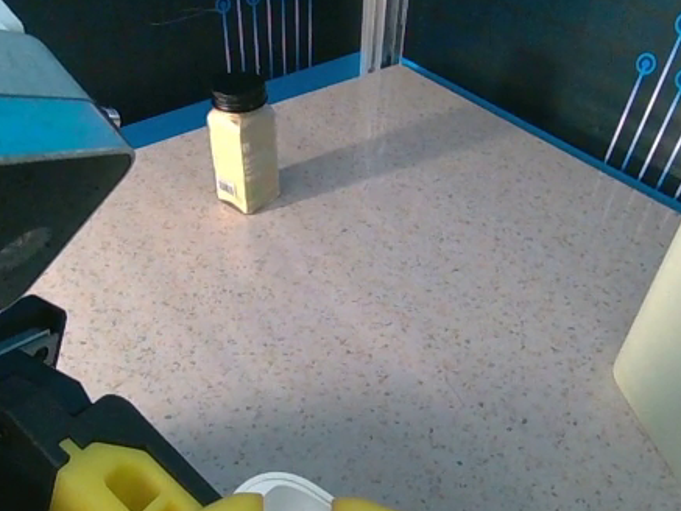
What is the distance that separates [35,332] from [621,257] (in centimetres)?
45.8

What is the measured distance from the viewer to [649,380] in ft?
1.19

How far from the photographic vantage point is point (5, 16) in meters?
0.10

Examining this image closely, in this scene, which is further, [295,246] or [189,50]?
[189,50]

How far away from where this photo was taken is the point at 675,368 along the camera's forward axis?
33.9cm

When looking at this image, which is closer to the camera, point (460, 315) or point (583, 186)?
point (460, 315)

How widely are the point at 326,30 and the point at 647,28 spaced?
0.35m

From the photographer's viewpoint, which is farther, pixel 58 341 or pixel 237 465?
pixel 237 465

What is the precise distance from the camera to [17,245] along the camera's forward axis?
84 millimetres

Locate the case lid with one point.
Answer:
(285,496)

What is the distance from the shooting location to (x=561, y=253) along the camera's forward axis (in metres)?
0.49

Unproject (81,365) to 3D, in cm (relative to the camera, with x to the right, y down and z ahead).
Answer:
(-17.2, 7.3, 38.9)

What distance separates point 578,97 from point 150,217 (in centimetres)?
42.6

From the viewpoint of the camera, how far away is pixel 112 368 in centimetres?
38.9

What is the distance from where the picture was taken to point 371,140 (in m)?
0.62

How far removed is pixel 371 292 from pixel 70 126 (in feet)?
1.25

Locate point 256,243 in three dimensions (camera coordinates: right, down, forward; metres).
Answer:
(-0.068, -0.009, 0.492)

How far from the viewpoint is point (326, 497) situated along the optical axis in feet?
0.34
